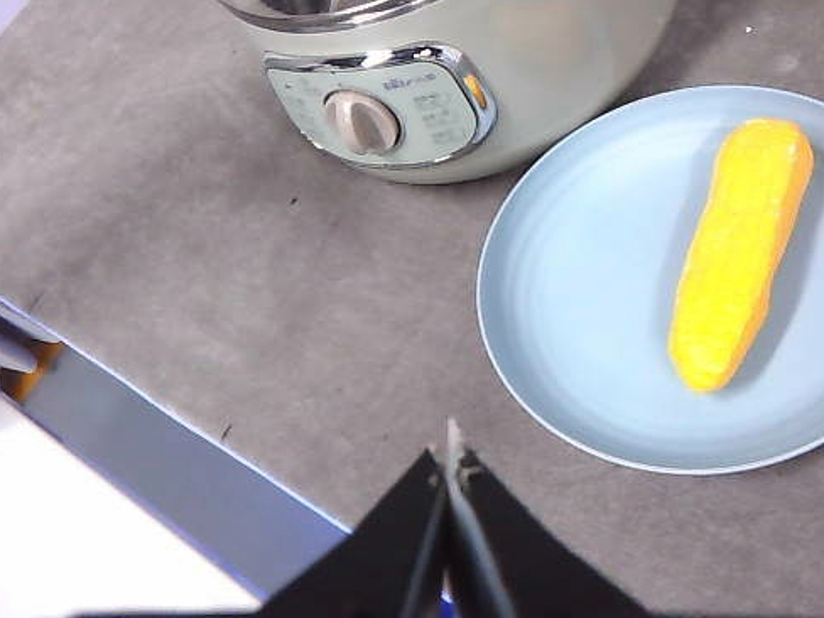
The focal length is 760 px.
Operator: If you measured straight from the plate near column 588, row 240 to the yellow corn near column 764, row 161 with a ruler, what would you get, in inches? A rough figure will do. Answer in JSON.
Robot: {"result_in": 4}
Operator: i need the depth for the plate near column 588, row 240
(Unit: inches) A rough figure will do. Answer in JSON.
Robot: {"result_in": 15}
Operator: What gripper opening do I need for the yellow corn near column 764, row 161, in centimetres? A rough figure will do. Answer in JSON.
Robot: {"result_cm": 4}
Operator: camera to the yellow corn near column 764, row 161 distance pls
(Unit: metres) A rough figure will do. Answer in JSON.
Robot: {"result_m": 0.34}
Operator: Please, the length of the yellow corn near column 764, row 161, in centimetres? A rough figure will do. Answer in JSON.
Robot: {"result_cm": 13}
